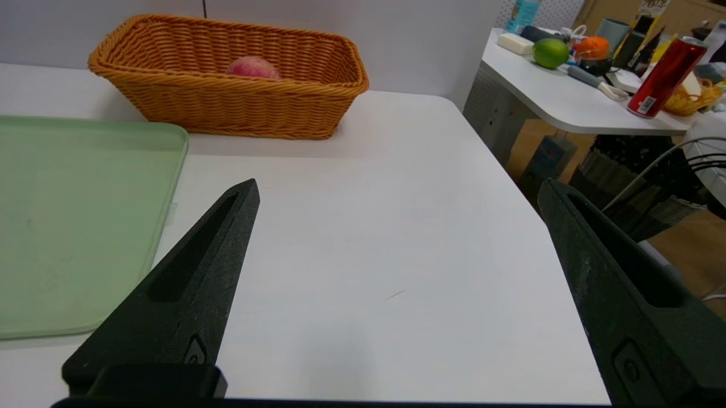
The breadth of the red can is about 0.058 m.
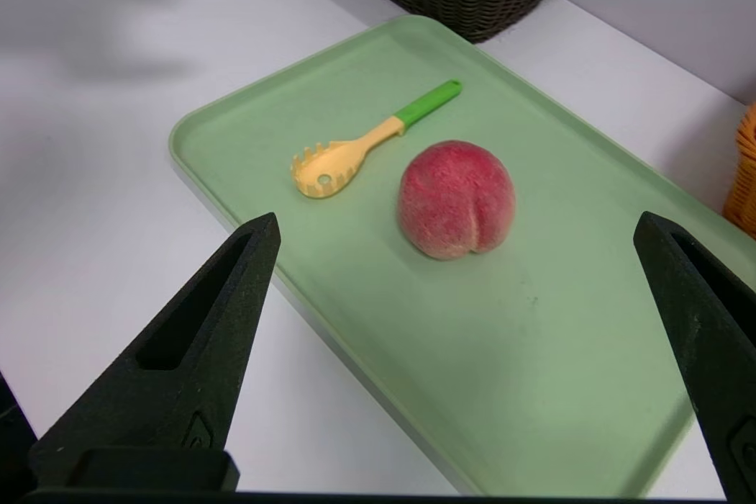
The breadth of the red peach is about 0.070 m.
